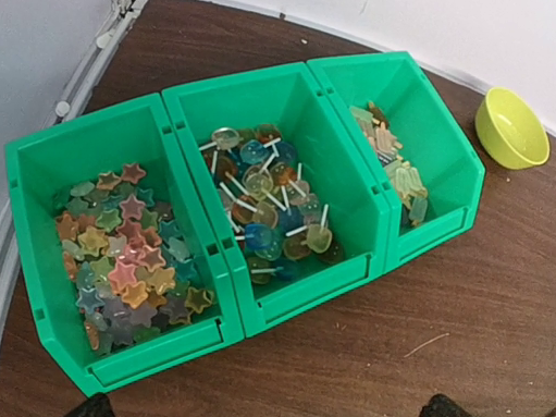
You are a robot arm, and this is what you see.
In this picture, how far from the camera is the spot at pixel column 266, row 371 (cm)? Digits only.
26.7
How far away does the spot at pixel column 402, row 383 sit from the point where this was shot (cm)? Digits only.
28.5
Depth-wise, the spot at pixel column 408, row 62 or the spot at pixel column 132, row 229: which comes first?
spot at pixel column 132, row 229
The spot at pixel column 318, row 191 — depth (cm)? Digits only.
31.8
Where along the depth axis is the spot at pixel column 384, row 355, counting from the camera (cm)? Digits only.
29.2
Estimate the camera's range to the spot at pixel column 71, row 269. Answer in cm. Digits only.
24.7
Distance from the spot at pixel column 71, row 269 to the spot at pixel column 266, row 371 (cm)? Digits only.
17.1
